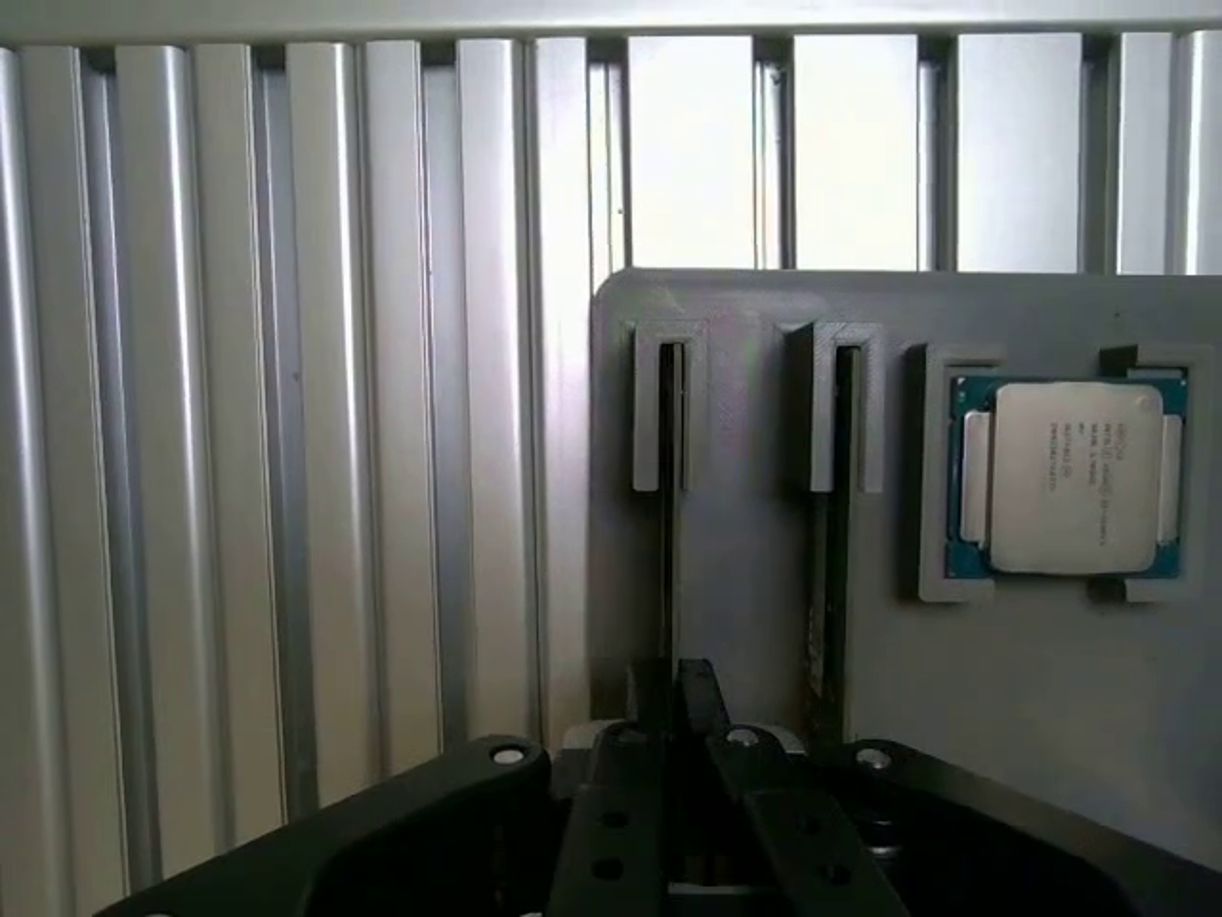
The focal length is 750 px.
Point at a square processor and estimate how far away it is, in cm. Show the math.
Pixel: (1062, 467)
Endpoints: (952, 477), (1179, 479)
Apparent size = √((1179 - 952)² + (479 - 477)²) = 227 px
True size ≈ 5.1 cm
Distance from the camera = focal length · true size / apparent size = 750 · 5.1 / 227 = 16.9 cm
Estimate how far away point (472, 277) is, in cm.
18.2
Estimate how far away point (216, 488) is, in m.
0.183
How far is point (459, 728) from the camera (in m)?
0.187
